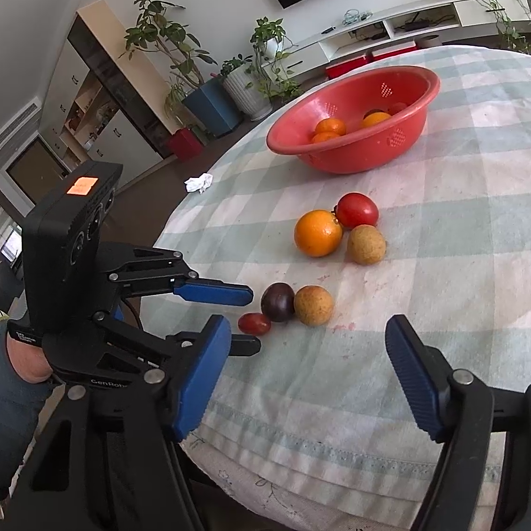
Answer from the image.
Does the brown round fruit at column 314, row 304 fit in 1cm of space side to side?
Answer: no
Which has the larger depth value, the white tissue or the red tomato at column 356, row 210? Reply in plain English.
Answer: The more distant is the white tissue.
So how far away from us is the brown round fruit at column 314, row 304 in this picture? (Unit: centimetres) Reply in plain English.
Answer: The camera is 18.1cm from the brown round fruit at column 314, row 304.
